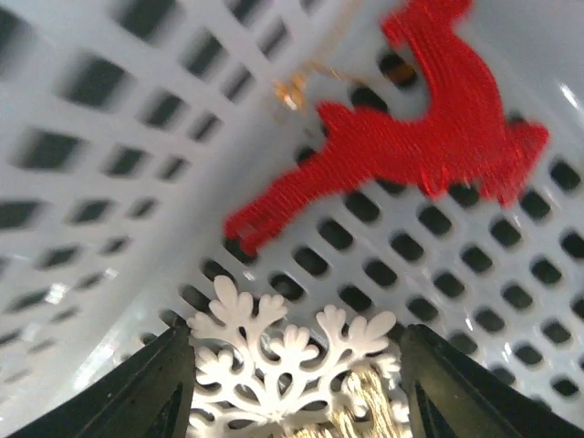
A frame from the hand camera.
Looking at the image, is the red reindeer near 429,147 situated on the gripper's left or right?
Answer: right
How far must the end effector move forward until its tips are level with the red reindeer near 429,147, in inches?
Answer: roughly 0.3 in
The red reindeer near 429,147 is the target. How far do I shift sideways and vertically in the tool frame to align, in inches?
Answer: right: 1.1 in, then up: 2.0 in
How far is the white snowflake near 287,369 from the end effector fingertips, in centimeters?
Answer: roughly 0.8 cm
